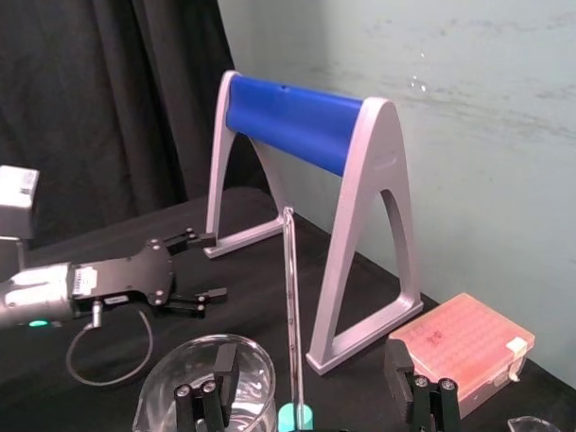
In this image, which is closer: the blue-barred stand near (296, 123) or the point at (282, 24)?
The blue-barred stand near (296, 123), it seems.
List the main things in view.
In view are a stand with a blue bar, a robot arm, a clear glass container, a thin upright rod, a pink box, a black curtain and dark gripper fingers at the bottom edge.
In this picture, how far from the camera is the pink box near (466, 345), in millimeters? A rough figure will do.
Somewhere near 353 mm.
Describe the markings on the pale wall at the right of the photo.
The wall has faint, dark horizontal smudges and a few small light spots.
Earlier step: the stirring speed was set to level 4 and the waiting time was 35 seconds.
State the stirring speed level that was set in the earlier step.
The stirring speed was set to level 4.
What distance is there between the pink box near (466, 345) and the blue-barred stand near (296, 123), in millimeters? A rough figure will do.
I'd say 280 mm.
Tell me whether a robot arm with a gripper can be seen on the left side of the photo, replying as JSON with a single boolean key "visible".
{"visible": true}
